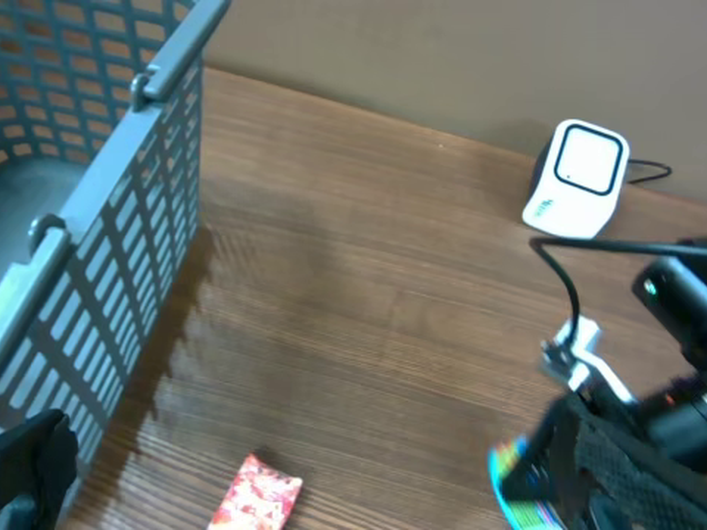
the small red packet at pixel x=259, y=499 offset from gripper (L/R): left 4.2 cm
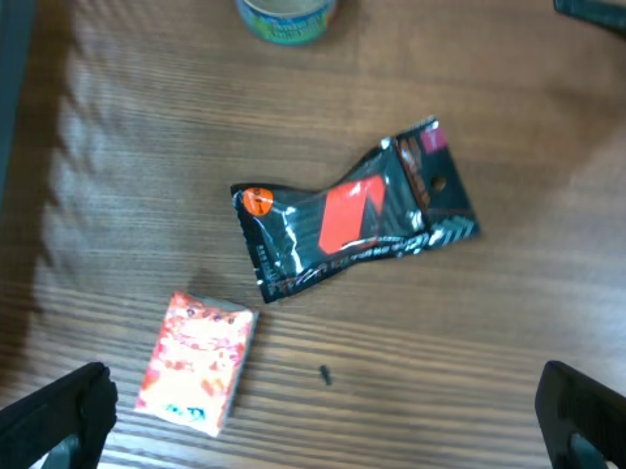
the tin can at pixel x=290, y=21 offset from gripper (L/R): left 2.4 cm
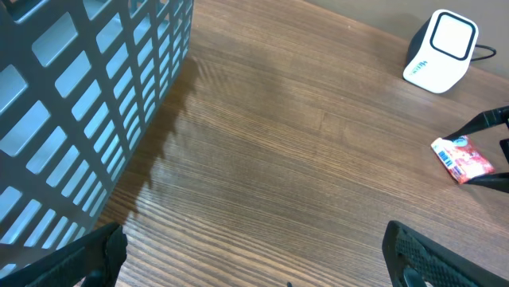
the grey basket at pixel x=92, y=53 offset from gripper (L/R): left 8.9 cm
